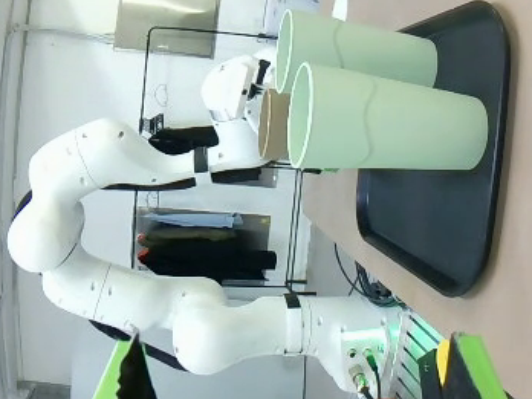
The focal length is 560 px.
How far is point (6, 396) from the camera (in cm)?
392.4
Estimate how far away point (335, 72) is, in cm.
42.1
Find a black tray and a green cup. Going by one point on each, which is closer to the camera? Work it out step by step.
Black tray: pixel (427, 219), depth ≈ 55.9 cm
Green cup: pixel (352, 120), depth ≈ 41.6 cm
Compare the depths: 41.6 < 55.9
Answer: green cup
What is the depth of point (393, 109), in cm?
42.6
